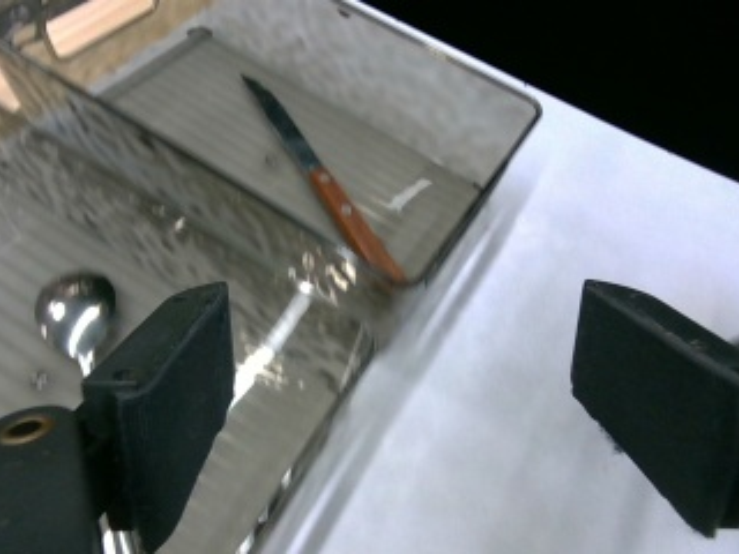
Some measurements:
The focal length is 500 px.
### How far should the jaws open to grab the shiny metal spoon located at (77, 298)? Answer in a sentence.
Edge to edge, the shiny metal spoon located at (77, 298) spans 40mm.

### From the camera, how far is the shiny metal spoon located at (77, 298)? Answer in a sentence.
The z-distance from the camera to the shiny metal spoon located at (77, 298) is 253mm.

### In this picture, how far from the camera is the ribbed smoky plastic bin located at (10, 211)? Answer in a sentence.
The ribbed smoky plastic bin located at (10, 211) has a depth from the camera of 280mm.

